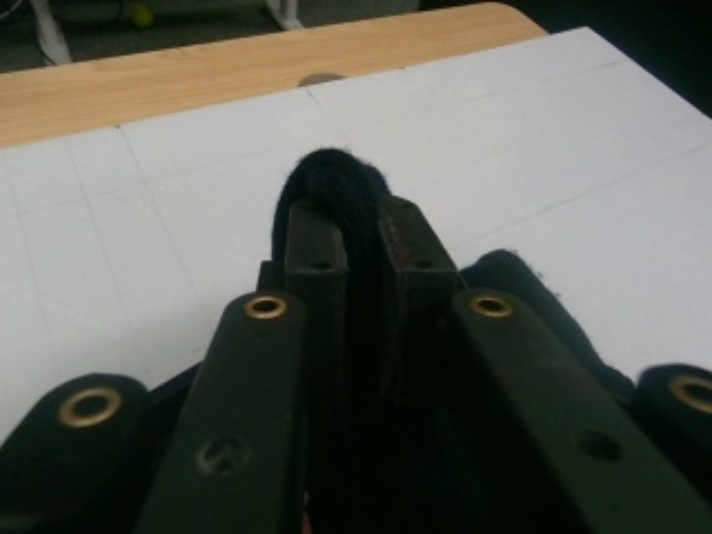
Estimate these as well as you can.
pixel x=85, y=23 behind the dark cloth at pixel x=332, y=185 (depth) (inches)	51
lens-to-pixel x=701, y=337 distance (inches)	10
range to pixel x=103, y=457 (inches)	2
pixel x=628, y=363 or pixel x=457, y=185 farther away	pixel x=457, y=185
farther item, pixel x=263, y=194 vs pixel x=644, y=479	pixel x=263, y=194
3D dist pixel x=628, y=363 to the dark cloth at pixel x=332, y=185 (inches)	8
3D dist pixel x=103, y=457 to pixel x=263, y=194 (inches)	8
